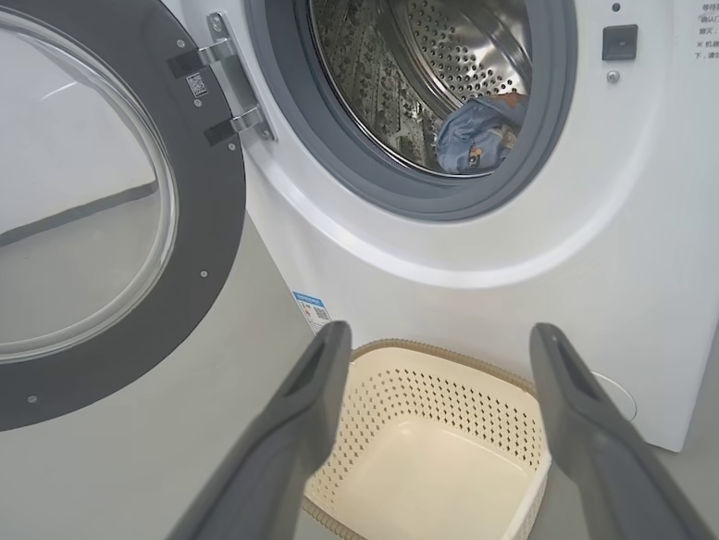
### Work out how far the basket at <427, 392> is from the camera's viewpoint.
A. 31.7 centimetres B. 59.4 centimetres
B. 59.4 centimetres

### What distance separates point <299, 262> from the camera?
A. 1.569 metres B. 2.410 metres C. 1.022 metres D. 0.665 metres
D. 0.665 metres

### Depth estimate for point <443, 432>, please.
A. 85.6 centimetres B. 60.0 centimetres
B. 60.0 centimetres

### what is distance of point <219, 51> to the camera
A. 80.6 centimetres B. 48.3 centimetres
B. 48.3 centimetres

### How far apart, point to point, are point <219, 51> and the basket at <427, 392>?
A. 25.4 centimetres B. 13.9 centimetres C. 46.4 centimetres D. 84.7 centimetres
C. 46.4 centimetres

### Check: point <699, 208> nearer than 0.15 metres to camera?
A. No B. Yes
A. No

